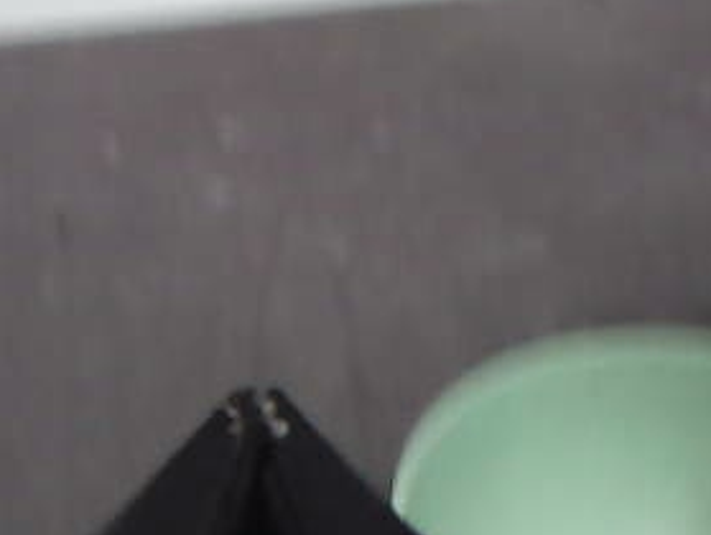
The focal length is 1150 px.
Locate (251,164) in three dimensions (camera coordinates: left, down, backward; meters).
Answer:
(0.055, -0.054, -0.602)

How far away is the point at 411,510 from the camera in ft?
0.915

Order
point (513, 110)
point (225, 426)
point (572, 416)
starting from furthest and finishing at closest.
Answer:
point (513, 110), point (572, 416), point (225, 426)

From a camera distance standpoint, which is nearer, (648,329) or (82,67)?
(648,329)

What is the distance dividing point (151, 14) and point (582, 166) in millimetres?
355

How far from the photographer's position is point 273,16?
31.72 inches

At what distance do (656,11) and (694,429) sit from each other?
0.514 meters

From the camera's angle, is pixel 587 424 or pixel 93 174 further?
pixel 93 174

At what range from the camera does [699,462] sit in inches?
13.27

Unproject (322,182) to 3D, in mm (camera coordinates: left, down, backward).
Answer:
(17, -43, -584)

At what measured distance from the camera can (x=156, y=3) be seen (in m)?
0.800

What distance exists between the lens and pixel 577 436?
33.2cm

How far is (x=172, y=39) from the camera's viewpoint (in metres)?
0.769

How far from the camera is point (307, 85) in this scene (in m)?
0.695

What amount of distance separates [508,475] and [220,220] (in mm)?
265

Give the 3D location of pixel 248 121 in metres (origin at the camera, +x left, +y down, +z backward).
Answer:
(0.061, -0.083, -0.651)

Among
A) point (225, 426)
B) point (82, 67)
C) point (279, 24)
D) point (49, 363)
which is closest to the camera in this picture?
point (225, 426)

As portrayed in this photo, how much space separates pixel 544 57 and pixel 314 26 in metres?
0.162

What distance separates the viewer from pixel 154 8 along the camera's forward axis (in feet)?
2.628

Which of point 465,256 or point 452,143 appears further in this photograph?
point 452,143

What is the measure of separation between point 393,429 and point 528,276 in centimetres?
12.0

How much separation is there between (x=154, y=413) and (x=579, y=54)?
411mm

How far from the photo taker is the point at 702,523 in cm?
34.0
